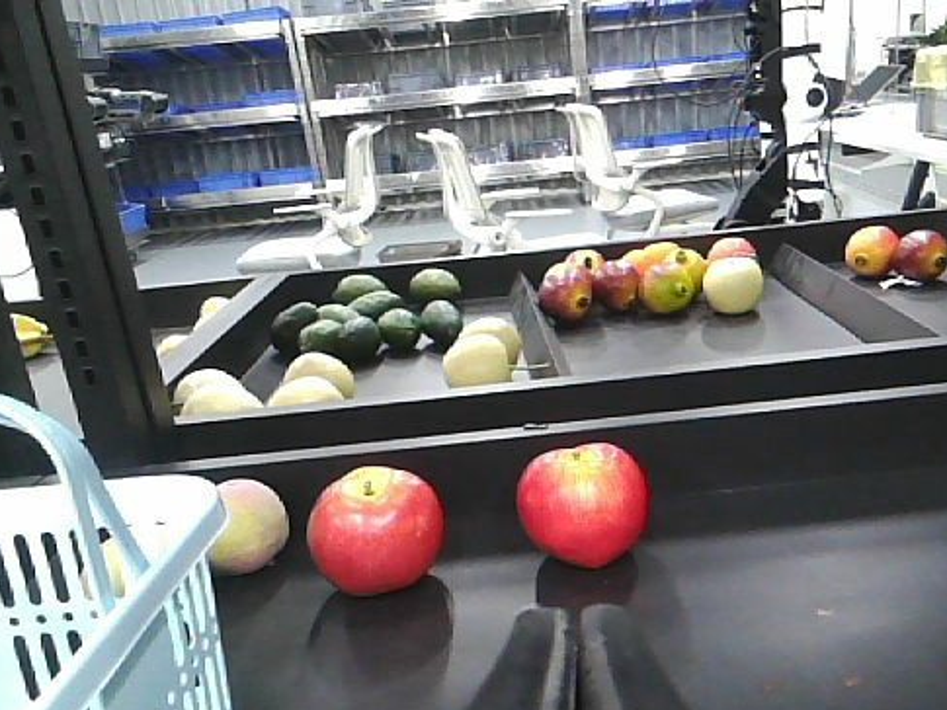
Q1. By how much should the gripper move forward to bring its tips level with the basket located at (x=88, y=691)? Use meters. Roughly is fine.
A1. 0.22 m

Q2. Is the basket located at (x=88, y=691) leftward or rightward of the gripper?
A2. left

